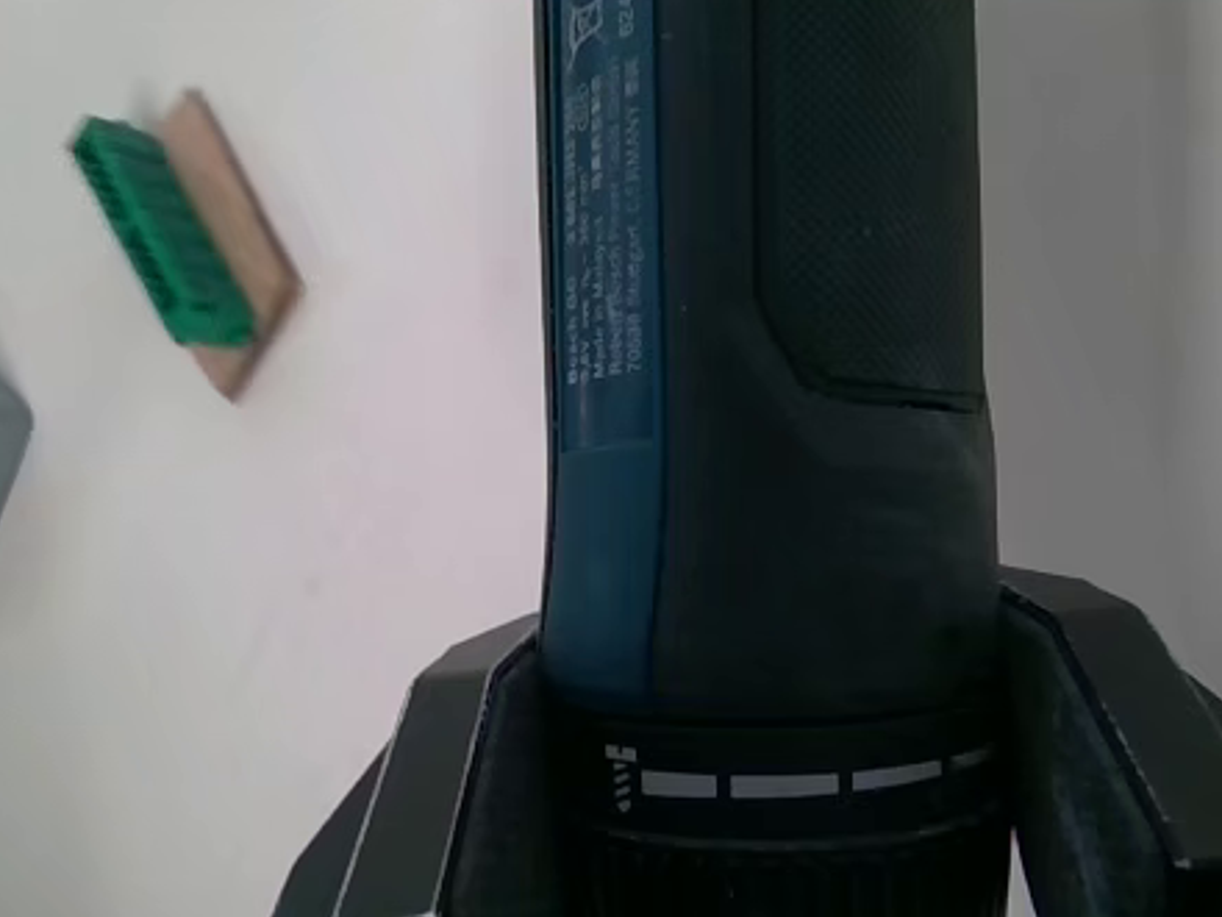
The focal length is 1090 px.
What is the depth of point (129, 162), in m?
0.177
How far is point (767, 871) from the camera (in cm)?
7.8
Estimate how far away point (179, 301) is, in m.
0.177
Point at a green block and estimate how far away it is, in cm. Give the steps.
Location: (187, 279)
Edge pixels: (97, 117), (223, 345)
Size in the image = sqrt((223 - 97)^2 + (345 - 117)^2) = 260 px
True size: about 4.2 cm
Distance = focal length * true size / size in the image = 1090 * 4.2 / 260 = 17.6 cm
